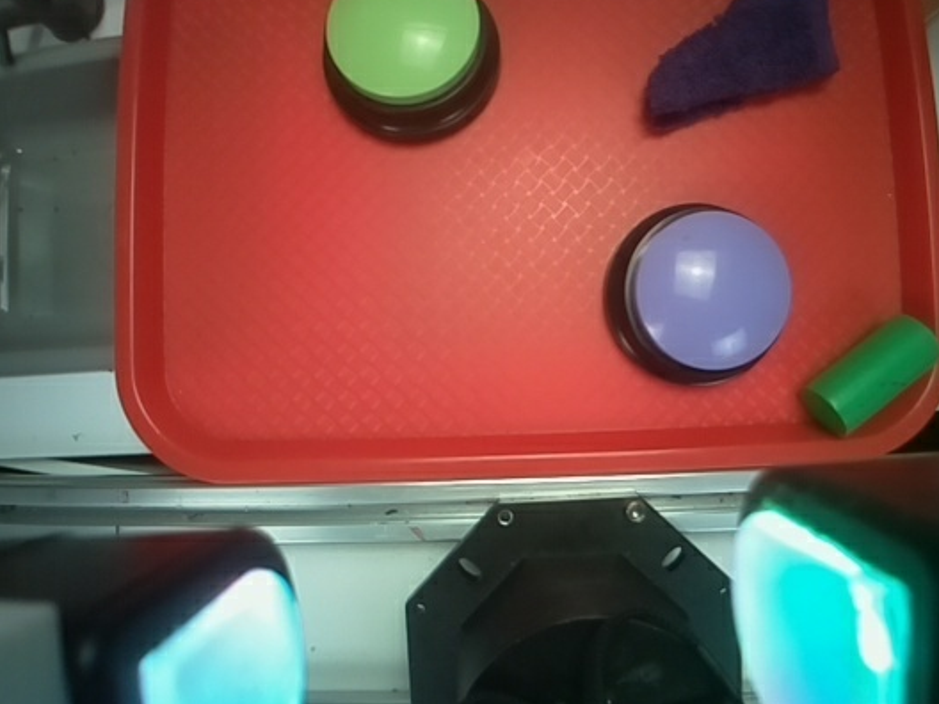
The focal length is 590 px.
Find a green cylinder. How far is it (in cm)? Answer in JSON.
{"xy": [872, 372], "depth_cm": 27.1}
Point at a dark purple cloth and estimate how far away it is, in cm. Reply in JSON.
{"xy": [747, 32], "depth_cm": 27.9}
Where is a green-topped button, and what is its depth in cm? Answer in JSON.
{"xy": [411, 41], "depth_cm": 25.6}
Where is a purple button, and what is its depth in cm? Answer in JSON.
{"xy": [703, 294], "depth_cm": 26.1}
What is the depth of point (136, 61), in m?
0.280
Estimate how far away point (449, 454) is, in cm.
27.6
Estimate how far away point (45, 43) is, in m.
0.294
